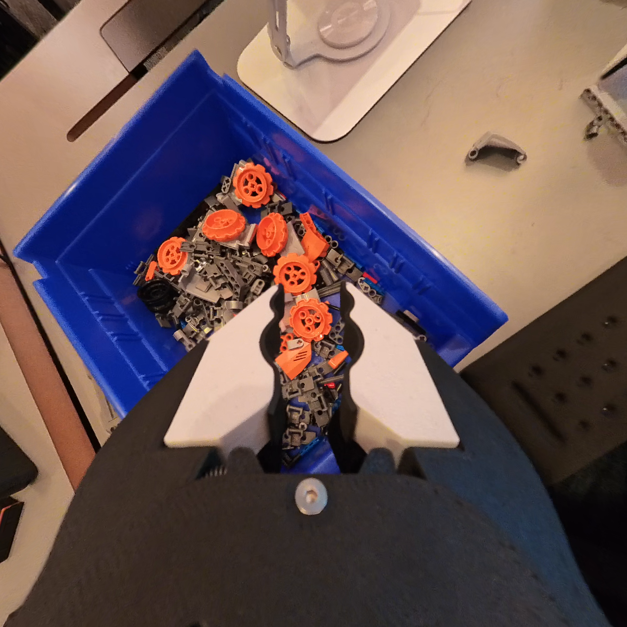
So how far away from us is the spot at (290, 24) in this picture? Round it. Tell me briefly. Answer: Maybe 29 centimetres.
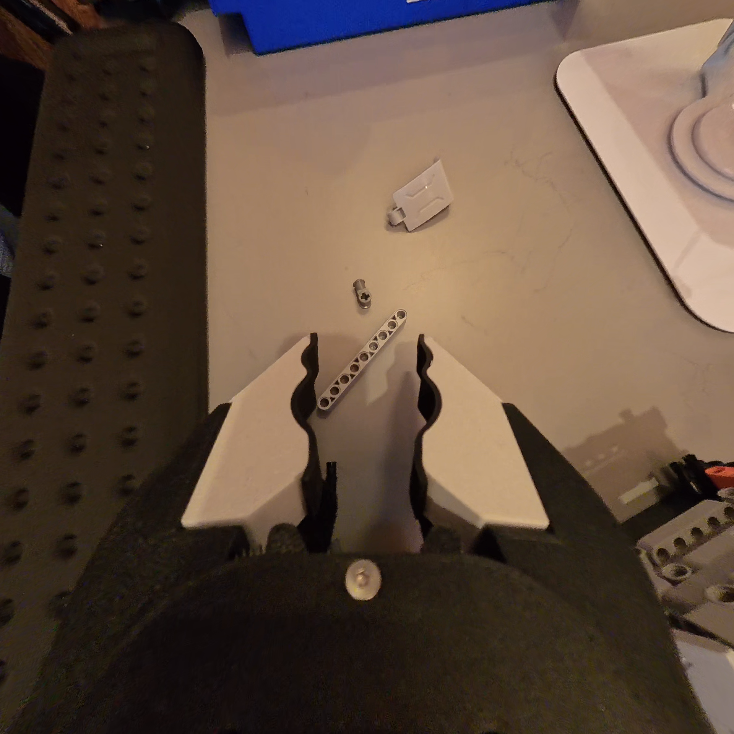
So how far away from us is the spot at (305, 79) in this picture? Round it. Tell me briefly. Answer: Maybe 23 centimetres.
